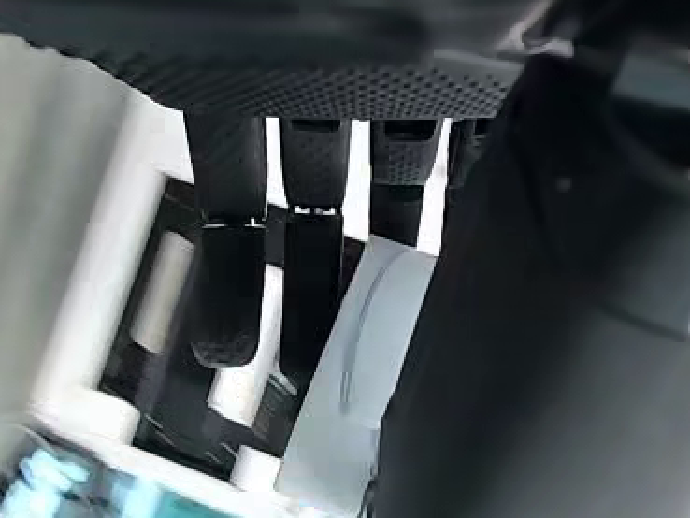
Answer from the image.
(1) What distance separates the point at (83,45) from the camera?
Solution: It's about 6.3 centimeters away.
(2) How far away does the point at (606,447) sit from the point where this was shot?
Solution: The camera is 5.3 centimeters from the point at (606,447).
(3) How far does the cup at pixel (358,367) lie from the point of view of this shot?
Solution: Roughly 12.6 centimeters from the viewpoint.
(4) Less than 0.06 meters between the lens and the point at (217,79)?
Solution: No.
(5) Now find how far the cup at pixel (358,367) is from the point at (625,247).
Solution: My estimate is 8.6 centimeters.
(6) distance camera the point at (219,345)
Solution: The camera is 14.1 centimeters from the point at (219,345).
